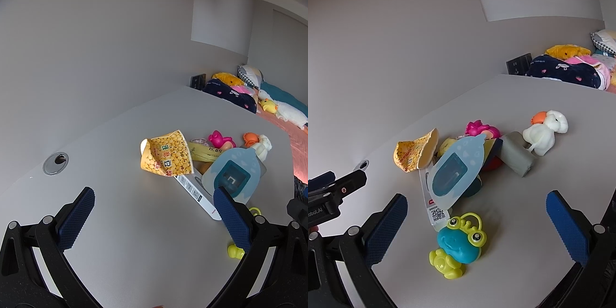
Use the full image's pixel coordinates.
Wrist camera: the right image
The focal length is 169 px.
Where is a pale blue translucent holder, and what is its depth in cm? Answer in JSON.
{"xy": [456, 173], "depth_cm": 20.2}
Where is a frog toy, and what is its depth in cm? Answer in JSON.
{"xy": [459, 244], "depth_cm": 14.9}
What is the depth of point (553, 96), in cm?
37.5
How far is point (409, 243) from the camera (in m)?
0.189
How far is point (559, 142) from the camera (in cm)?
25.5
